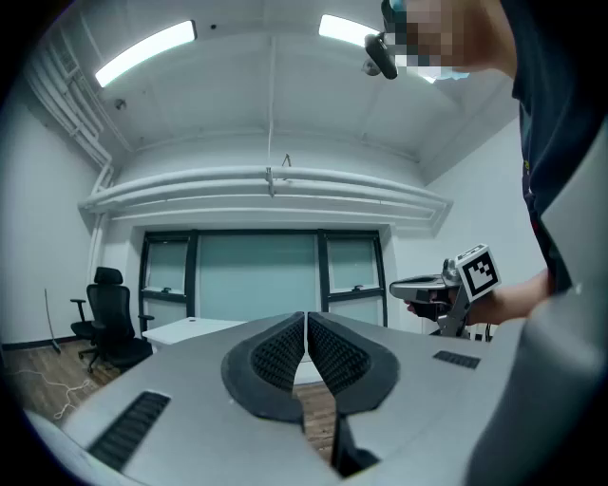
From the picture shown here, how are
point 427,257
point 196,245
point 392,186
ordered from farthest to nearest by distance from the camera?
point 427,257 > point 196,245 > point 392,186

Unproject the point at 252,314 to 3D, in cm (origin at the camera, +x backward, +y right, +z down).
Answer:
(-163.2, -67.2, 91.6)

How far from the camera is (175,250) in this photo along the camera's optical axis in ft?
5.292

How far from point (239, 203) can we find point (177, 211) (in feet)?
2.849

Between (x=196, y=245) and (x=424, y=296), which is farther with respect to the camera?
(x=196, y=245)

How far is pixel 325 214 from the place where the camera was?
1.727m

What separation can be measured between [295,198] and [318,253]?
2.508 feet

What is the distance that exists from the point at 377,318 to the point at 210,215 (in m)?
2.665

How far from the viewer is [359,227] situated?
193.6 cm

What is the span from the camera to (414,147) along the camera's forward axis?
208.2 centimetres

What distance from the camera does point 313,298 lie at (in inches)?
71.03

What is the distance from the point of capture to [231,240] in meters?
1.795

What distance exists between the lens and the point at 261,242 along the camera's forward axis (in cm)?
186.0

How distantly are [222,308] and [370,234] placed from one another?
7.585 feet

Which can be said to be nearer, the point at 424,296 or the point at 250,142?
the point at 424,296

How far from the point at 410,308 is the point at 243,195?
1646 mm

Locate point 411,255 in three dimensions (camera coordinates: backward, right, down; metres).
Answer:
(-1.807, 1.547, 0.200)

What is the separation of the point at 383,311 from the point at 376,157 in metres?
2.485

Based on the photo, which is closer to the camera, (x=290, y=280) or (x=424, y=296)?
(x=424, y=296)

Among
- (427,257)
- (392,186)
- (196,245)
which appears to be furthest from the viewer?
(427,257)

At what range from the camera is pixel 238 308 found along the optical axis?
161.9 cm

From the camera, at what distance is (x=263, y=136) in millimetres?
1749

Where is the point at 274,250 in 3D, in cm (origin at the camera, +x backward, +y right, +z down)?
(-186.3, -41.6, 10.6)
